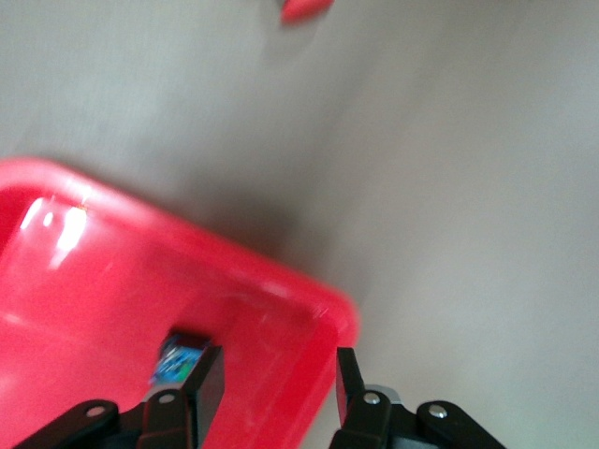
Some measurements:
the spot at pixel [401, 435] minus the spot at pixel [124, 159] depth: -124 millimetres
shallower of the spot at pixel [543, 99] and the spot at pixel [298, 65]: the spot at pixel [298, 65]
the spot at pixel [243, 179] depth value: 255 millimetres
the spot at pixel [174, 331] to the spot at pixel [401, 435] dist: 196 millimetres
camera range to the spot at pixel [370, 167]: 285 millimetres
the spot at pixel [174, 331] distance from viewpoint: 259 millimetres
